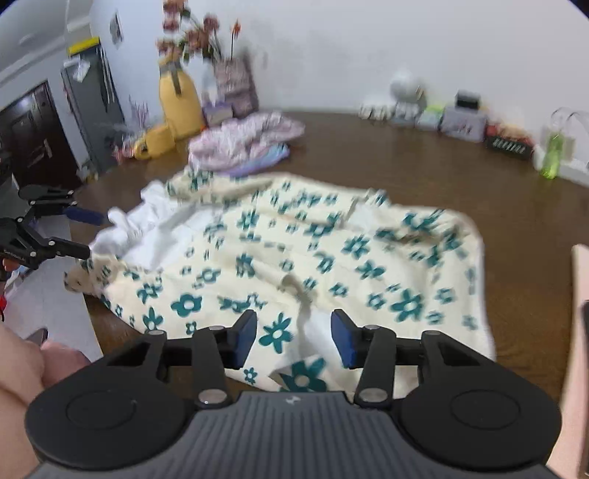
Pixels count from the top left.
### How much distance separates the camera from the surface at [215, 311], in meters?
0.243

### Which one's nearer, the surface at [185, 160] or the surface at [170, 405]?
surface at [170, 405]

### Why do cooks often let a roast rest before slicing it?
To keep the juices in

### quick check: the surface at [206, 167] or the yellow vase at [179, 100] closer to cam?
surface at [206, 167]

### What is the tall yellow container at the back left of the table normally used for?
Holding flowers or liquid

### Give me the direct distance from the yellow vase at [179, 100] to the surface at [272, 221]. [meters]
0.749

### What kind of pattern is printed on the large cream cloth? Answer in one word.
Floral

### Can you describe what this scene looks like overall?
A robot gripper points toward a brown table where a crumpled piece of cloth is spread out. Various small items sit along the back of the table near a white wall, with flowers at the left end. Another robot arm reaches in from the left side.

